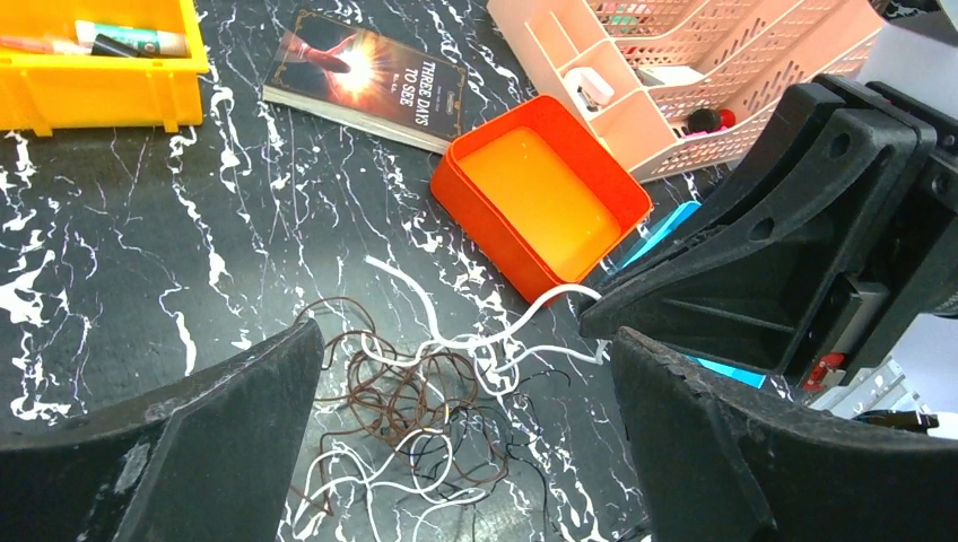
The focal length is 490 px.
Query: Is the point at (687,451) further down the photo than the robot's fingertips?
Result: yes
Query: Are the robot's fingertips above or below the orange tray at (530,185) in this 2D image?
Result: below
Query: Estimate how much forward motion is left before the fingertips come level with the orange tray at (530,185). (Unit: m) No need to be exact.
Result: 0.36m
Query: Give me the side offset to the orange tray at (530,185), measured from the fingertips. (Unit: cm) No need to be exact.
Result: right by 7cm
